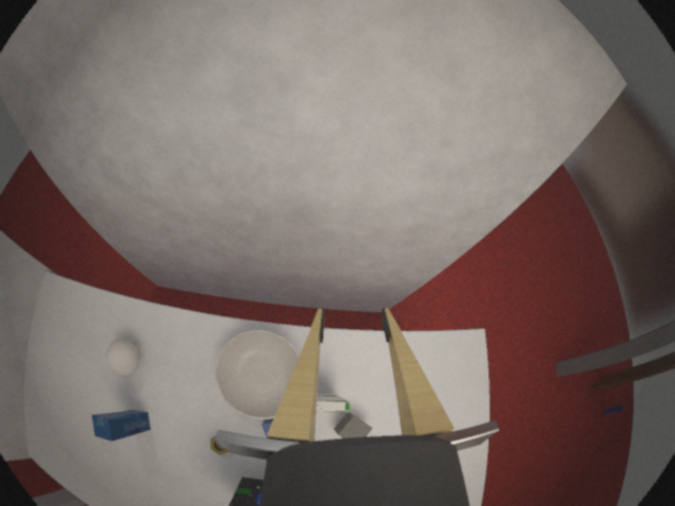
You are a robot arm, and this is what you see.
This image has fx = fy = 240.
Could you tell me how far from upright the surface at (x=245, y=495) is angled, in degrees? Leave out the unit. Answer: 0
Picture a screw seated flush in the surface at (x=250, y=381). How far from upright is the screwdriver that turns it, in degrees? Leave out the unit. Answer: 0
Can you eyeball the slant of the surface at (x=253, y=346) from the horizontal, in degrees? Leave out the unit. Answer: 38
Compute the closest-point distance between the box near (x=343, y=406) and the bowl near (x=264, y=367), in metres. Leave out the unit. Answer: 0.007
